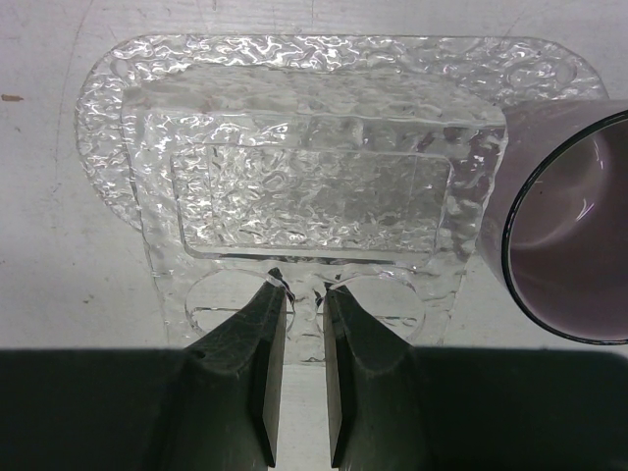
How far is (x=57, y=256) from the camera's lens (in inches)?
9.83

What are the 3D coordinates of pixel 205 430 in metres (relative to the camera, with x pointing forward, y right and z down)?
(0.043, -0.012, 0.022)

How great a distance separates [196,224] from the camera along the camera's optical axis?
0.114m

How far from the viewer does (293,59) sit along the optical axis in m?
0.199

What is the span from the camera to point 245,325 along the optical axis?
0.302ft

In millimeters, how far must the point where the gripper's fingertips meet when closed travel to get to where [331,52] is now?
122

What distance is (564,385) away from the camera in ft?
0.103

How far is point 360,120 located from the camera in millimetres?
98

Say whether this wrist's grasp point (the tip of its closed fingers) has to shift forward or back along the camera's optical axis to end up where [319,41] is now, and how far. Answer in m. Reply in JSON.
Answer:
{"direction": "forward", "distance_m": 0.045}

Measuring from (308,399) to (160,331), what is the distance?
117 millimetres

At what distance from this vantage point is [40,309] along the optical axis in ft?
0.873

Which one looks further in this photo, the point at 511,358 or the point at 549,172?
the point at 549,172

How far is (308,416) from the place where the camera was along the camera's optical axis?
0.289 metres

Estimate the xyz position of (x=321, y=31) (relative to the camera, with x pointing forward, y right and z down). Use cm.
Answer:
(19.3, 0.5, -10.2)

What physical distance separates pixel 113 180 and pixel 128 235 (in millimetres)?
36

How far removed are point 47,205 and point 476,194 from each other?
24.6cm

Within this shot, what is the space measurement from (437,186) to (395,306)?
0.045 meters

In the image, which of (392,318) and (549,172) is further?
(549,172)

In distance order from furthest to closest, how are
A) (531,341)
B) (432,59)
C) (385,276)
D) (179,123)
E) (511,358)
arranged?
(531,341)
(432,59)
(385,276)
(179,123)
(511,358)

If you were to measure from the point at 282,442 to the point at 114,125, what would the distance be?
0.837 ft

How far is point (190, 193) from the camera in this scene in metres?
0.109

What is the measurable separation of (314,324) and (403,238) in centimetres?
4.6

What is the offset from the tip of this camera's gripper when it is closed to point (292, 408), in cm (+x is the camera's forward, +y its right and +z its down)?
(13.7, -1.1, 11.1)

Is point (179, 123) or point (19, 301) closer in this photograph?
point (179, 123)

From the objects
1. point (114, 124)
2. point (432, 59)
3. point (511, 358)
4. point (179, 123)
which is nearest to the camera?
point (511, 358)

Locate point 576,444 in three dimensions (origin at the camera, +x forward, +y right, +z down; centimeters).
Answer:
(2.9, 2.0, 1.6)

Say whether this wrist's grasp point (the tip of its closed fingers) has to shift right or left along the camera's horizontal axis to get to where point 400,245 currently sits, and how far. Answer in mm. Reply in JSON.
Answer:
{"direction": "right", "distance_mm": 30}
